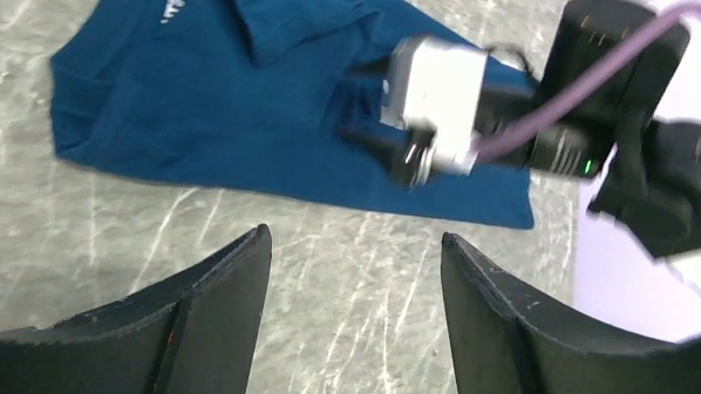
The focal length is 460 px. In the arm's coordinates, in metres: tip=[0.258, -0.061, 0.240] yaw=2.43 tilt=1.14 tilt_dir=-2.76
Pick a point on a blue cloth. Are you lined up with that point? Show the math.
Blue cloth: at (202, 76)
Where the gripper would land, going straight down: (125, 222)
Gap right in the picture ≈ 0.044 m
Gap up in the picture ≈ 0.109 m
Picture right, in the arm's axes = (cos(yaw), sin(yaw)) = (cos(2.43), sin(2.43)) = (-0.757, 0.653)
Picture up, in the arm's axes = (-sin(yaw), cos(yaw)) = (-0.653, -0.757)
Move = gap right * picture right + gap up * picture up = 0.044 * (-0.757, 0.653) + 0.109 * (-0.653, -0.757) = (-0.104, -0.054) m
New position = tip + move = (0.258, -0.061) + (-0.104, -0.054) = (0.154, -0.115) m
Distance to move = sqrt((-0.104)^2 + (-0.054)^2) = 0.117 m
Lined up (within 0.02 m)? 0.117 >= 0.02, so no
